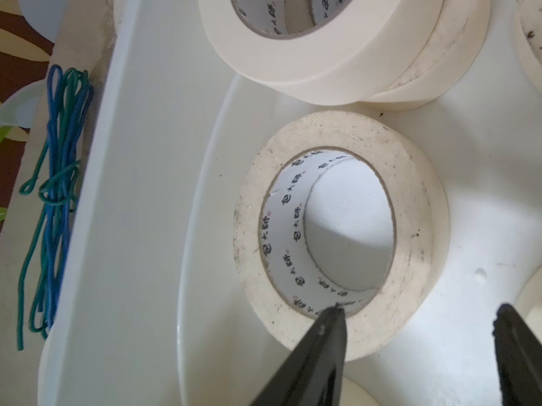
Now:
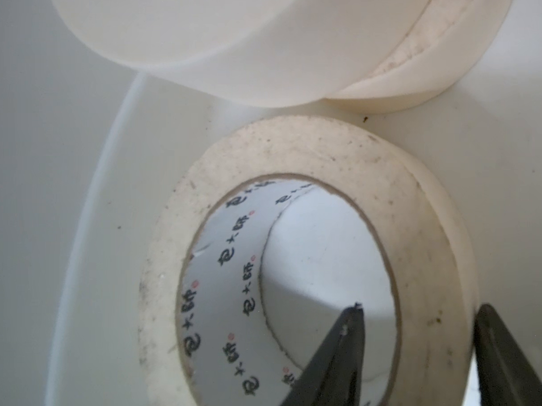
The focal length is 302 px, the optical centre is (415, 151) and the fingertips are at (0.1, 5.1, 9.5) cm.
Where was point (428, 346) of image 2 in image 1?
[410, 248]
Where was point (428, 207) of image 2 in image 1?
[415, 170]
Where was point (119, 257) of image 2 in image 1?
[220, 194]
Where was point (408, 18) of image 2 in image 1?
[410, 57]
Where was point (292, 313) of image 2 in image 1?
[324, 243]
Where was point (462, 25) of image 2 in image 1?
[443, 63]
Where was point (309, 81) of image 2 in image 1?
[352, 93]
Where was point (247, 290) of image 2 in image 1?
[296, 225]
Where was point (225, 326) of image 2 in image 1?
[284, 244]
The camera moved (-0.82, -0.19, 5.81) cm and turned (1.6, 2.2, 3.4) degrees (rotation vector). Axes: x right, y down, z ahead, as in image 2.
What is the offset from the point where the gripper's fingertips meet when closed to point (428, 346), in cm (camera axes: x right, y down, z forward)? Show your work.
Match in image 1: (410, 248)
Lens distortion: small
Without the rotation = (410, 248) rotated by (-1.6, -2.2, -3.4) degrees = (404, 258)
Shift in y = 258 − 346 = -88 px
Pixels from centre = 258 − 151 = 107 px
Depth = (focal length × move down − pixels from centre × move ahead) ÷ shift = (302 × (-0.19) − 107 × 5.81) ÷ (-88) = (-57.38 − 621.67) ÷ (-88) = -679.05 ÷ (-88) = 7.7 cm
Right of the camera ≈ 0.3 cm
Down from the camera ≈ 4.6 cm
From the fingertips = (right, down, depth) − fingertips = (0.3, 4.6, 7.7) − (0.1, 5.1, 9.5) = (0.2, -0.5, -1.8) cm
Between the fingers? maybe
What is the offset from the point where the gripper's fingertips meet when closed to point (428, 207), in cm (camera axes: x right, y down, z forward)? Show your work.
Match in image 1: (415, 170)
Lens distortion: small
Without the rotation = (415, 170) rotated by (-1.6, -2.2, -3.4) degrees = (405, 179)
Shift in y = 179 − 207 = -28 px
Pixels from centre = 179 − 151 = 28 px
Depth = (focal length × move down − pixels from centre × move ahead) ÷ shift = (302 × (-0.19) − 28 × 5.81) ÷ (-28) = (-57.38 − 162.68) ÷ (-28) = -220.06 ÷ (-28) = 7.9 cm
Right of the camera = (x − centre x) × depth ÷ focal length = (428 − 415) × 7.9 ÷ 302 = 0.3 cm
Down from the camera = (y − centre y) × depth ÷ focal length = (207 − 151) × 7.9 ÷ 302 = 1.5 cm
From the fingertips = (right, down, depth) − fingertips = (0.3, 1.5, 7.9) − (0.1, 5.1, 9.5) = (0.2, -3.6, -1.6) cm
Between the fingers? no
